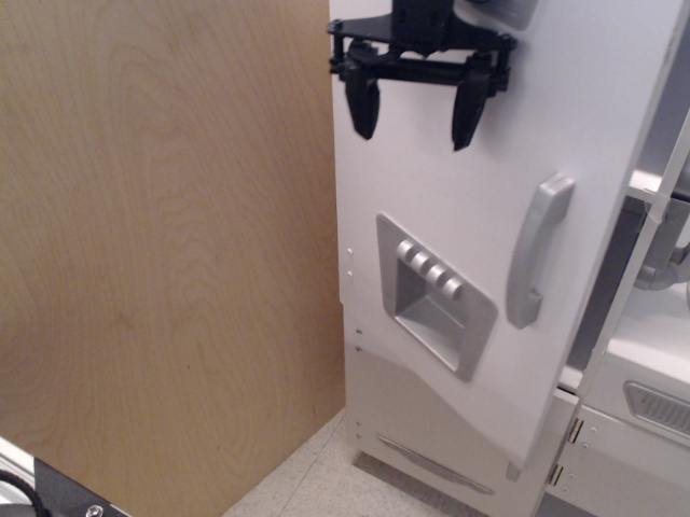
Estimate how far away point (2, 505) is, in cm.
26.0
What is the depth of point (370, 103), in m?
0.386
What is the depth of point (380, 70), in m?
0.371
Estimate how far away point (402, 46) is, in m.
0.349
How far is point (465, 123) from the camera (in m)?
0.372
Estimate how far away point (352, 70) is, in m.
0.364
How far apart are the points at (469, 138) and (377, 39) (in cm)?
7.8
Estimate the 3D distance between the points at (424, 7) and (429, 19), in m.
0.007
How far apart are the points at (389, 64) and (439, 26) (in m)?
0.040
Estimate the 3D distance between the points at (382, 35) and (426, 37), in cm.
2.6
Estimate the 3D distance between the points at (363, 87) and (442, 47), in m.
0.050
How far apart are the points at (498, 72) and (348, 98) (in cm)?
8.5
